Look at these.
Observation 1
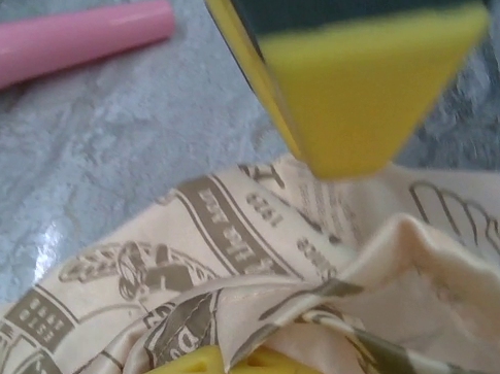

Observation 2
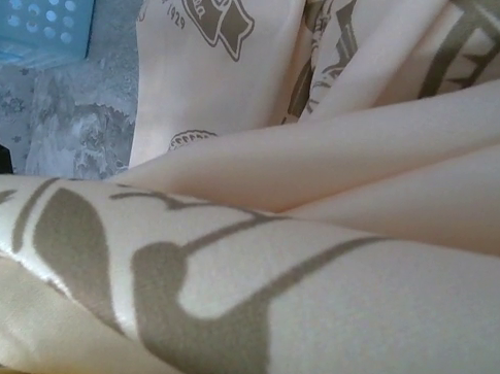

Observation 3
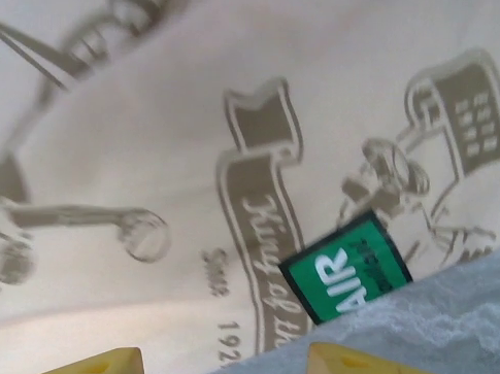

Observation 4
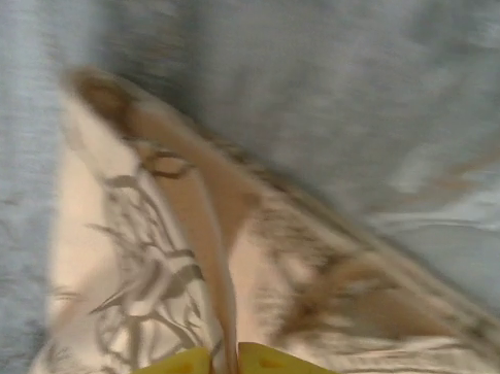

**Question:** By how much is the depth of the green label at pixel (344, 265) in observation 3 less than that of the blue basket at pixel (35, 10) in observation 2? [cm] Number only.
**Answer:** 22.2

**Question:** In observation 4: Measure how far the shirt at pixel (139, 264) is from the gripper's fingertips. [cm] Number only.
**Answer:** 9.2

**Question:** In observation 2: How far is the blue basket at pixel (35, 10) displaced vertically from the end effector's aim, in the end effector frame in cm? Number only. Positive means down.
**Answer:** -8.3

